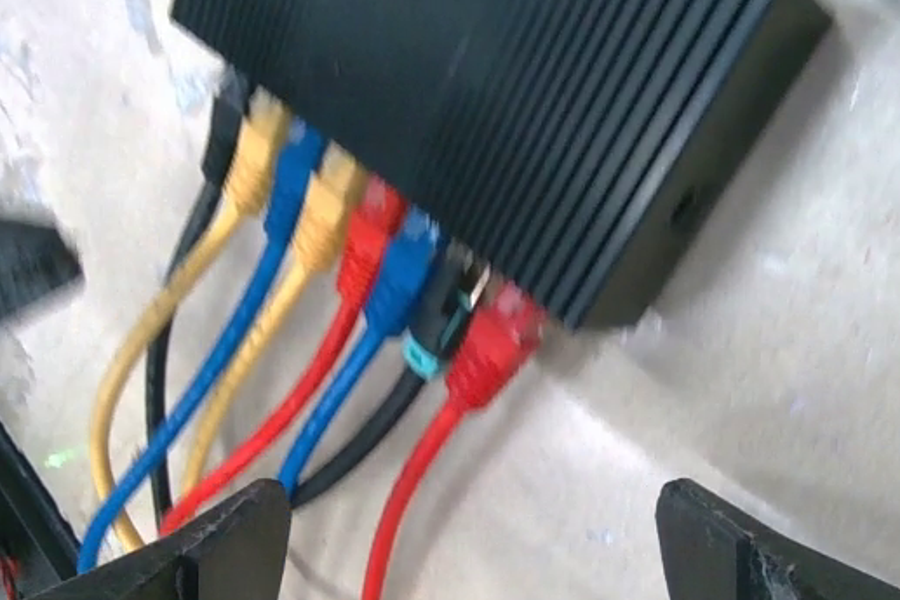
Question: How close are the fingertips to the red plug at (376,220), distance-wise?
Answer: Approx. 7.8 cm.

